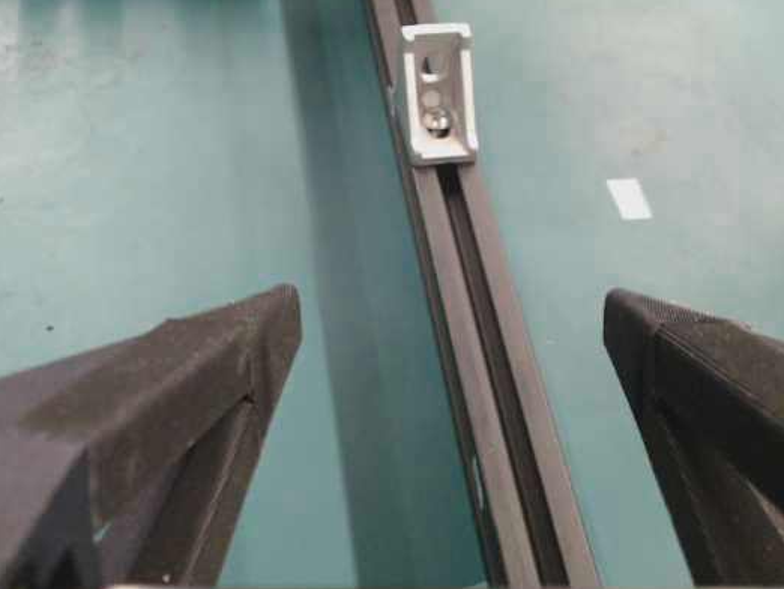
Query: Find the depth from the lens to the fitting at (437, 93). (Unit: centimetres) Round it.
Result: 28 centimetres
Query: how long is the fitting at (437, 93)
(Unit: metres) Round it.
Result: 0.04 metres
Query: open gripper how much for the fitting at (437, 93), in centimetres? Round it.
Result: 2 centimetres
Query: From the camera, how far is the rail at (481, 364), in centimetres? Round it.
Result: 22 centimetres
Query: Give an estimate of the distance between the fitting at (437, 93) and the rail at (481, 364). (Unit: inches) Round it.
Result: 4 inches
